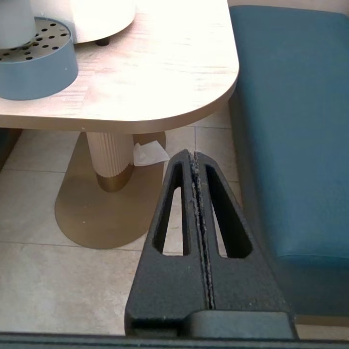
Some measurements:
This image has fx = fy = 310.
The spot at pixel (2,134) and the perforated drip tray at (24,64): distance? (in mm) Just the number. 1019
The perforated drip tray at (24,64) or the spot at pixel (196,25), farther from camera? spot at pixel (196,25)
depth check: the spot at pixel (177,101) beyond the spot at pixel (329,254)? No
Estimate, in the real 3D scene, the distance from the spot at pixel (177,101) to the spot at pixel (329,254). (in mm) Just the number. 441
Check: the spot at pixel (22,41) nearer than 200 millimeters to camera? No
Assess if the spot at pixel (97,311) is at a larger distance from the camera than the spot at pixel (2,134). No
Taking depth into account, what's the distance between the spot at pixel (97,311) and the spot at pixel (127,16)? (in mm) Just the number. 812
